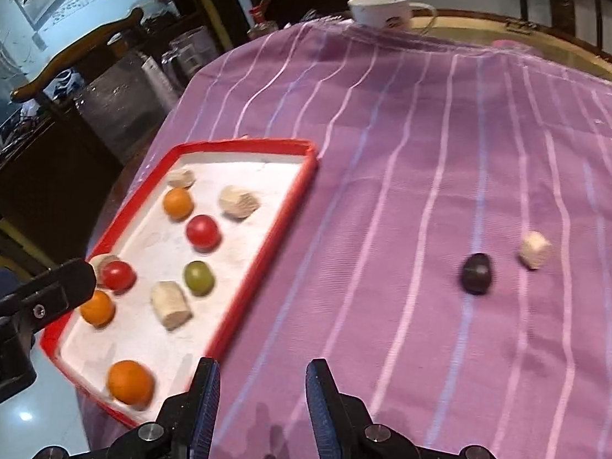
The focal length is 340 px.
Quick check: width of the pale banana slice at 168,298?
Options: 0.028 meters | 0.060 meters
0.028 meters

Say how far the pale banana slice at 168,298 is from the white mug at 385,9.
Options: 0.503 meters | 0.279 meters
0.503 meters

the smaller orange at 97,311 or the white mug at 385,9 nearer to camera
Options: the smaller orange | the white mug
the smaller orange

How much does the pale banana slice at 168,298 measure along its longest side?
Options: 0.041 meters | 0.174 meters | 0.084 meters
0.041 meters

Distance of the pale banana slice at 168,298 from the lens?
Options: 0.270 meters | 0.126 meters
0.270 meters

